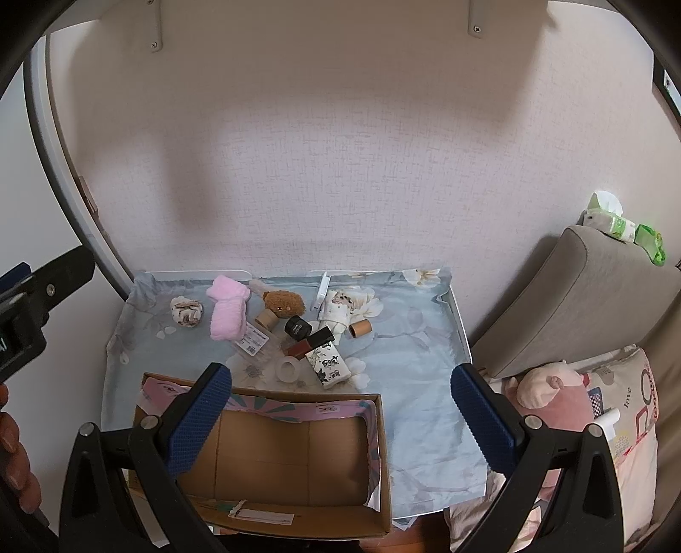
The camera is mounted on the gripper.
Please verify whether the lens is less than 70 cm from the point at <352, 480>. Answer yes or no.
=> yes
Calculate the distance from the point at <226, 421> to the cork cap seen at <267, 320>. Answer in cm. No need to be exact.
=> 18 cm
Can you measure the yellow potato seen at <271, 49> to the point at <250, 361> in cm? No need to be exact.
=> I can't find the yellow potato in this picture.
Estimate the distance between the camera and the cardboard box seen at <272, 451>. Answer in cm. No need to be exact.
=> 30 cm
